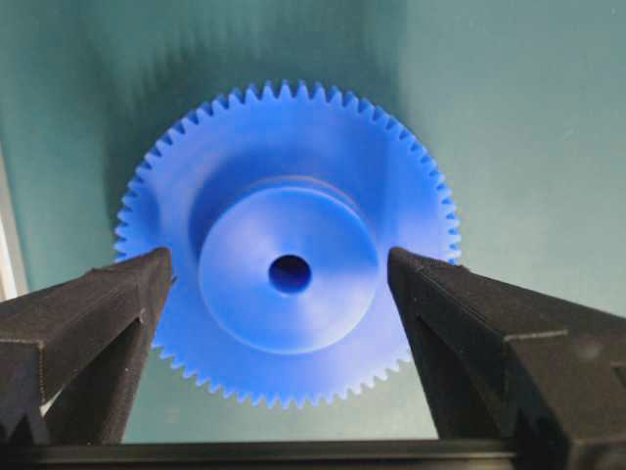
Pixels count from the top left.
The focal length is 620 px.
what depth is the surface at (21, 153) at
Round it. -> Roughly 0.19 m
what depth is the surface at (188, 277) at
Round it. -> Roughly 0.19 m
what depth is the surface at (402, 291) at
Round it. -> Roughly 0.15 m
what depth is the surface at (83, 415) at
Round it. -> Roughly 0.13 m
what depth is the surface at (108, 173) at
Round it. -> Roughly 0.19 m
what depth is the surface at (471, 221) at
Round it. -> Roughly 0.20 m
